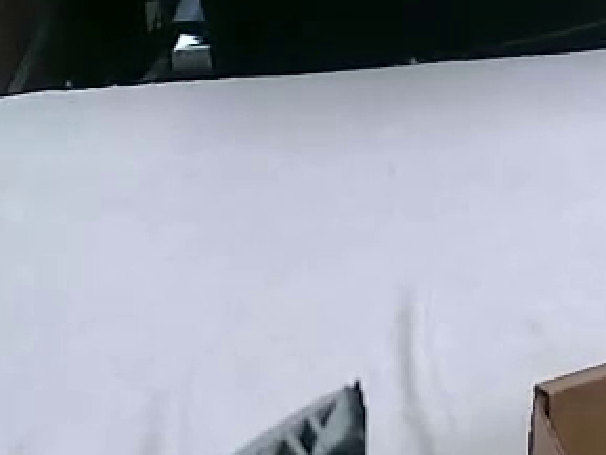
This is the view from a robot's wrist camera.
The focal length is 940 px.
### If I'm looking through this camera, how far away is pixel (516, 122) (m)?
Estimated at 0.416 meters.

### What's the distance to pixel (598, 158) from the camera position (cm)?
That's 39.0 centimeters.

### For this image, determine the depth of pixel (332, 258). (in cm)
The depth is 36.8 centimeters.

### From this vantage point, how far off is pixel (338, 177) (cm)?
40.5 centimeters.

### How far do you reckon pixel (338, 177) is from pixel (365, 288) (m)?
The distance is about 0.068 meters.

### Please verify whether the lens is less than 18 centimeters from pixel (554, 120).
No.

